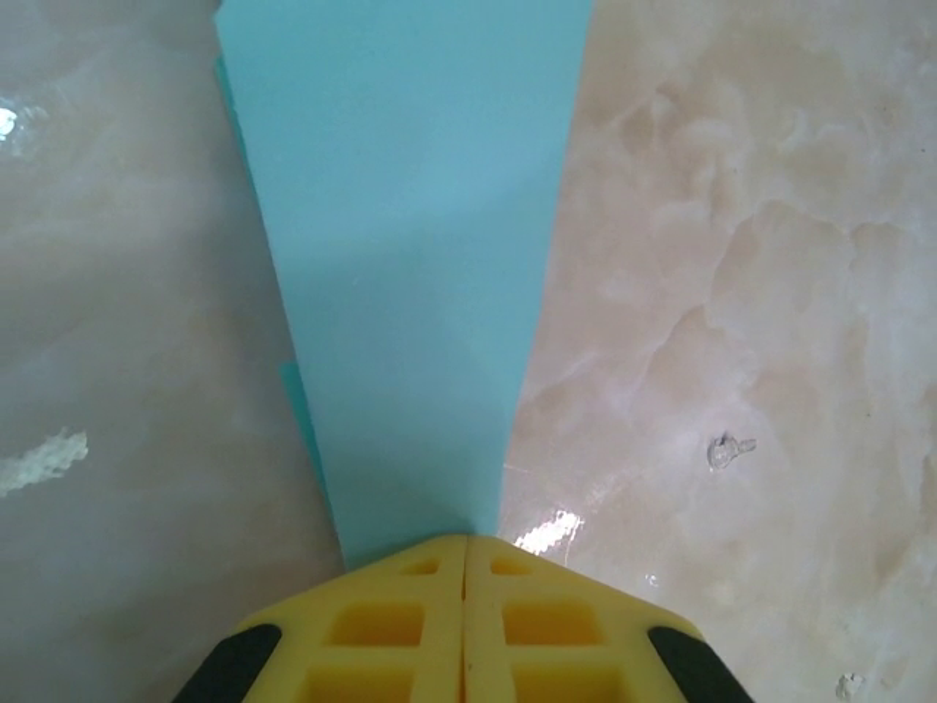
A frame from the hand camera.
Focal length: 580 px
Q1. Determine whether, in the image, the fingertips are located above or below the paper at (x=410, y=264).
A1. below

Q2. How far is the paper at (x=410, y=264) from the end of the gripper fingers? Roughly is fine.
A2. 49 mm

